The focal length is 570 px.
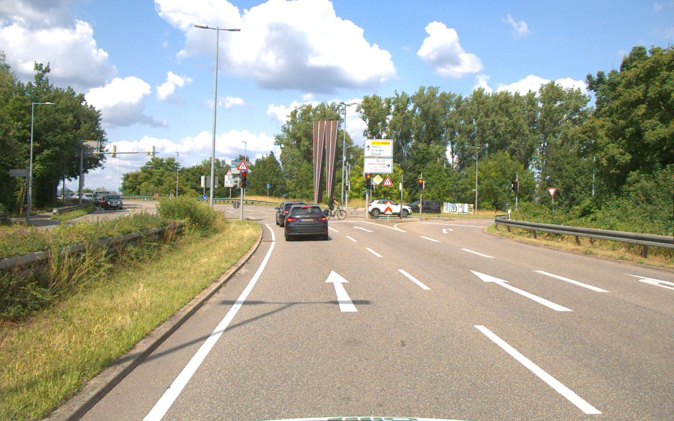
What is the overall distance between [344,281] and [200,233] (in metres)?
8.39

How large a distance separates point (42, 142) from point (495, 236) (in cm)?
3969

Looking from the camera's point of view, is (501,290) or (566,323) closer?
(566,323)

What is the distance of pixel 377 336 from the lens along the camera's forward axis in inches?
255

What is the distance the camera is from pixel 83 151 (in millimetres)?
54944

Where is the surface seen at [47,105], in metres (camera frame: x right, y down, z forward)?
(-24.79, -8.12, 47.56)

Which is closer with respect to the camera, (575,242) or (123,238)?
(123,238)

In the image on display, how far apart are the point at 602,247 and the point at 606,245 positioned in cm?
56

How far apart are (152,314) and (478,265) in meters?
9.00

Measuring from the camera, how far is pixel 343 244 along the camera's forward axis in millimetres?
20601

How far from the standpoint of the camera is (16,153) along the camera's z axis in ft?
132

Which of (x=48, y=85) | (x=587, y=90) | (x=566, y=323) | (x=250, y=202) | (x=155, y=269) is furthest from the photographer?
(x=250, y=202)

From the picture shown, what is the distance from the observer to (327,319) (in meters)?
7.41

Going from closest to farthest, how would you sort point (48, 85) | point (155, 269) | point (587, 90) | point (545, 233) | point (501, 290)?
1. point (501, 290)
2. point (155, 269)
3. point (545, 233)
4. point (587, 90)
5. point (48, 85)

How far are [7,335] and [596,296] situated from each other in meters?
8.58

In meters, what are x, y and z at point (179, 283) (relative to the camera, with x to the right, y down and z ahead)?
(-2.61, 1.17, 9.10)

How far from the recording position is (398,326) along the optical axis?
7.09 meters

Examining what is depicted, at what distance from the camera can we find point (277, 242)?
847 inches

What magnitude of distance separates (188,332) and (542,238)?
762 inches

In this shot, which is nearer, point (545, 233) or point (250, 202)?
point (545, 233)

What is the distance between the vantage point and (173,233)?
14.9 m

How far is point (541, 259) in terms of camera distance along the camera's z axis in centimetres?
1610

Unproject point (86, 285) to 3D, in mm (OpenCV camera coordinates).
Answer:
(-3647, 1059, 8073)
